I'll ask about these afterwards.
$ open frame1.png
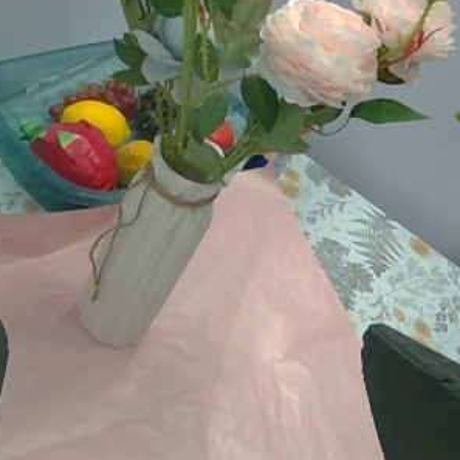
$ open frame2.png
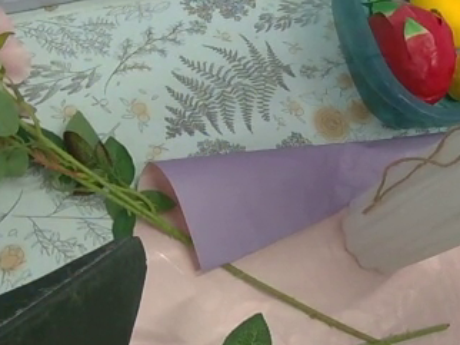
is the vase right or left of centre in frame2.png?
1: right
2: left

1

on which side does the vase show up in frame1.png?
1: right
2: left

2

